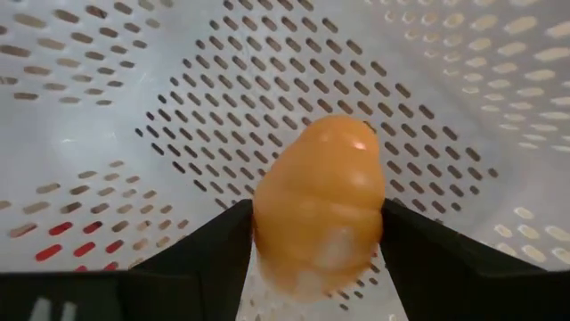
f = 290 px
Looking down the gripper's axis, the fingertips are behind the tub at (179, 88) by 4.8 cm.
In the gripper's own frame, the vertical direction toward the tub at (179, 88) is up.
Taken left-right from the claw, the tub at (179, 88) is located 6.5 cm left.
